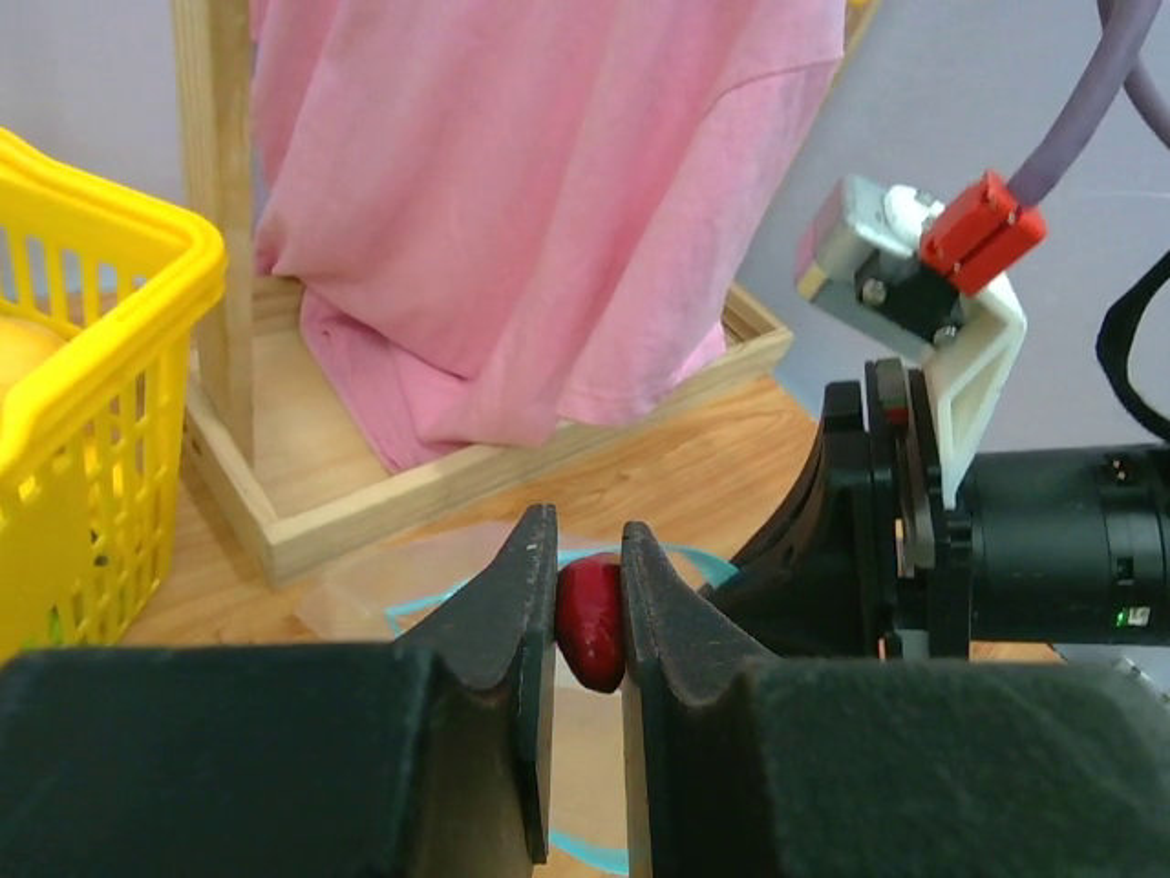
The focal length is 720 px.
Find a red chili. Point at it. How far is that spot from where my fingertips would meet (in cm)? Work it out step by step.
Where the fingertips would meet: at (592, 534), depth ~ 14.9 cm
Red chili: at (591, 641), depth ~ 11.2 cm
Ahead = object depth - fingertip depth = 11.2 - 14.9 = -3.7 cm
Right of the fingertips ~ 0.0 cm
Down from the fingertips ~ 1.2 cm
Straight-line distance = sqrt(ahead**2 + right**2 + down**2) = sqrt((-3.7)**2 + 0.0**2 + 1.2**2) = 3.9 cm
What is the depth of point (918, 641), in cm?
20.0
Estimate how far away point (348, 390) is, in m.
0.574
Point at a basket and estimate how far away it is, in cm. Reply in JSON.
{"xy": [112, 266], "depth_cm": 30.8}
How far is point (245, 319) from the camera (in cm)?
41.1
